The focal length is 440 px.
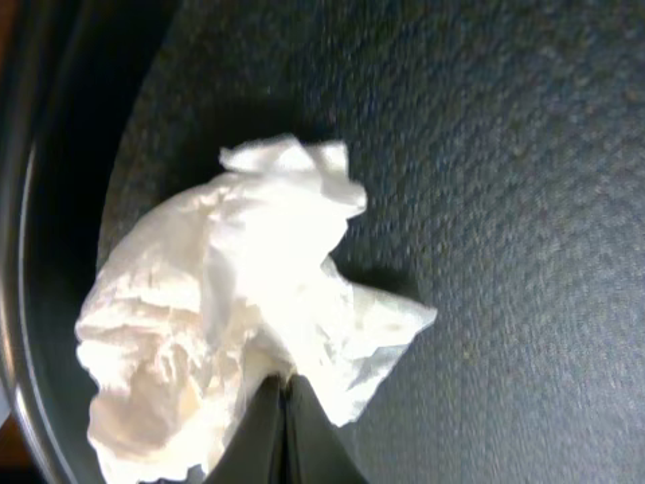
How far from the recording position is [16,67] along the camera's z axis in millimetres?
80

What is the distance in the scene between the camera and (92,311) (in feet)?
0.318

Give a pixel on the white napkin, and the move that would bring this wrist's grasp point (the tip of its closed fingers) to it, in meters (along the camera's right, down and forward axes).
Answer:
(222,296), offset (-0.014, -0.022, 0.000)

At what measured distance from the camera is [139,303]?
0.097 metres

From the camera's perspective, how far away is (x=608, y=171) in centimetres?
9.4

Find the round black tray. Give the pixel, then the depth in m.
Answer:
(531, 200), 0.097 m

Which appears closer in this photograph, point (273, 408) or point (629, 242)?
point (273, 408)

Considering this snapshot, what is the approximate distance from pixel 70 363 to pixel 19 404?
0.017 metres

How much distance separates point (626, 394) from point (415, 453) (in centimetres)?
6.0

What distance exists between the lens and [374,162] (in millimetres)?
95

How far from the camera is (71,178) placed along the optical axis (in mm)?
93

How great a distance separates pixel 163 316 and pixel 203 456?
0.110 feet

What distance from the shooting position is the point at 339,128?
0.302ft

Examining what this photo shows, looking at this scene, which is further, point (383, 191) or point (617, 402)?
point (617, 402)

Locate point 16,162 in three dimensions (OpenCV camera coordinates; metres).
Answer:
(-0.064, -0.017, 0.086)

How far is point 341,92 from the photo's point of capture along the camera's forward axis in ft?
0.291

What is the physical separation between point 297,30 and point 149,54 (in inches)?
1.20

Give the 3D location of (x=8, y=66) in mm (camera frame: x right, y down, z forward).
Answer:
(-62, -35, 81)
